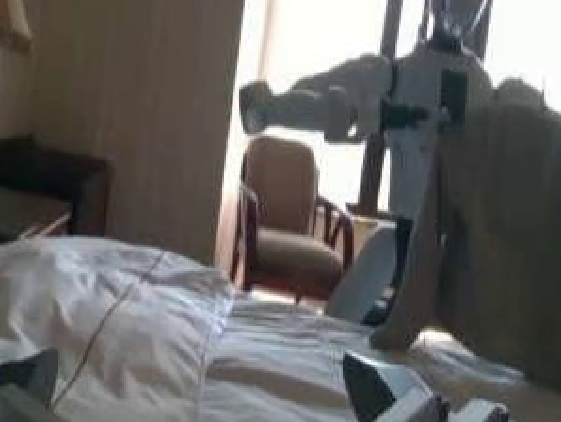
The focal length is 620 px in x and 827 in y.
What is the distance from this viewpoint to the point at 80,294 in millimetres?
1089

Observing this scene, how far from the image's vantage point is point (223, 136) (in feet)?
10.899

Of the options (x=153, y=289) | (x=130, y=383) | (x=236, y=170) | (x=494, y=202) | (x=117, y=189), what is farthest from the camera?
(x=236, y=170)

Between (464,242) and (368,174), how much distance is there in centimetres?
323.2

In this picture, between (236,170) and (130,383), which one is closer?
(130,383)

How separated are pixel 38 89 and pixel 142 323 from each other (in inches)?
98.72

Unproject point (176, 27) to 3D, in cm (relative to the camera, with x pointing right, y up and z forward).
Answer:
(-57.5, 75.3, 326.6)

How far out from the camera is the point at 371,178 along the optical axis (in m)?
4.753

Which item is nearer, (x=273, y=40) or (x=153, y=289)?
(x=153, y=289)

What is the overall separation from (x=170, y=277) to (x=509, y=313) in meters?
0.790

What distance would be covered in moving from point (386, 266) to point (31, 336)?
1.249 meters

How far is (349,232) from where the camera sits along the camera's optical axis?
12.104 feet

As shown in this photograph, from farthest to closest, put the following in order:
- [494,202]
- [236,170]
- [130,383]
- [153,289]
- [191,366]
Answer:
1. [236,170]
2. [494,202]
3. [153,289]
4. [191,366]
5. [130,383]

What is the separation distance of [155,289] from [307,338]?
37.0cm

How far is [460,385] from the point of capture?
140.2 centimetres

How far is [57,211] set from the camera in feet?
6.927

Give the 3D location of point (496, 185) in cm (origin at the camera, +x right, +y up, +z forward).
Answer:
(49.9, 4.9, 156.1)

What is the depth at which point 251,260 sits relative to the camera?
330.3cm

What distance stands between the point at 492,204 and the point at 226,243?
220.1cm

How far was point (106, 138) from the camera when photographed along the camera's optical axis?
10.678ft

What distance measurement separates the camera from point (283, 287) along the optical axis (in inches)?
132.27

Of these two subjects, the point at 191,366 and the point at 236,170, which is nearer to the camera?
the point at 191,366

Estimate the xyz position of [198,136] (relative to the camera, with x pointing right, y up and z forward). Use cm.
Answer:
(-45.5, 30.5, 330.7)
